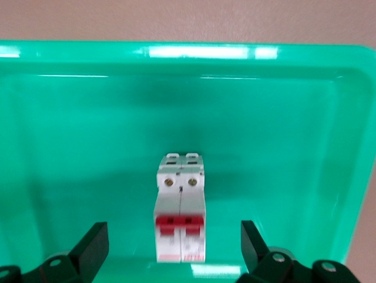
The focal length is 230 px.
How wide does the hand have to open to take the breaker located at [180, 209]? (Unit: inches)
1.4
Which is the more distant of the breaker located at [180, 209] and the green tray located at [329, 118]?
green tray
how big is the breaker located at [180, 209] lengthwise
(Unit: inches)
3.3
